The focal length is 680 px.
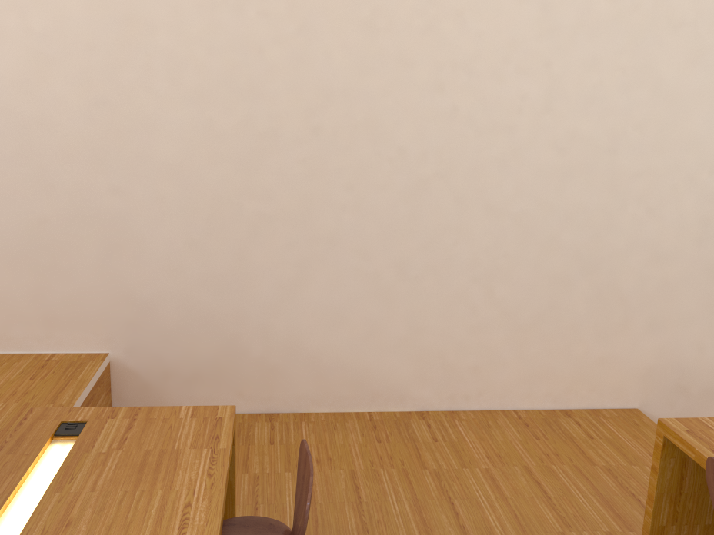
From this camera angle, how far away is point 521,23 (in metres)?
3.66

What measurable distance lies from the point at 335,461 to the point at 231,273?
45.7 inches

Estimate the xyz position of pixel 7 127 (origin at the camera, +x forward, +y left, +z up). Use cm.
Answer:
(346, 179, 72)

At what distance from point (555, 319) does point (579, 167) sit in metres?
0.90

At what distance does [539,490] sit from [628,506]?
0.39m

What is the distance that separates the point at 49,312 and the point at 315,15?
2141 millimetres

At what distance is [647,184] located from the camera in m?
3.95

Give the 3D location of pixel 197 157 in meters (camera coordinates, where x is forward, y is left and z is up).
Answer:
(3.61, 0.85, 0.58)

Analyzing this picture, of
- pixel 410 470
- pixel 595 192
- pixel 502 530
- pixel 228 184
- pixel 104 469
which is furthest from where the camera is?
pixel 595 192

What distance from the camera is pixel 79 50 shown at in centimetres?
342

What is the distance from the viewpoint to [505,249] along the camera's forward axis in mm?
3930

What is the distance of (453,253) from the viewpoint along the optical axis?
3899 mm

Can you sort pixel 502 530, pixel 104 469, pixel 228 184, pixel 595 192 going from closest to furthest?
pixel 104 469 < pixel 502 530 < pixel 228 184 < pixel 595 192

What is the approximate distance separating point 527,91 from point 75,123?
241 centimetres

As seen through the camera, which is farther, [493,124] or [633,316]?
[633,316]

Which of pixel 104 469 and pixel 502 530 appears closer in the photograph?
pixel 104 469

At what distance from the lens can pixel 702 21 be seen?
378 centimetres

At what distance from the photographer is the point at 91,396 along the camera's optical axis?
3396 millimetres

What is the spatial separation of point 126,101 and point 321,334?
5.39 ft

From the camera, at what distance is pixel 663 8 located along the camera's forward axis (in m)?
3.73

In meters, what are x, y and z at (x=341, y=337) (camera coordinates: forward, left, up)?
(3.93, 0.09, -0.40)

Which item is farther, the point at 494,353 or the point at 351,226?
the point at 494,353

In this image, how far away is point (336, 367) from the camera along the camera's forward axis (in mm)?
3964
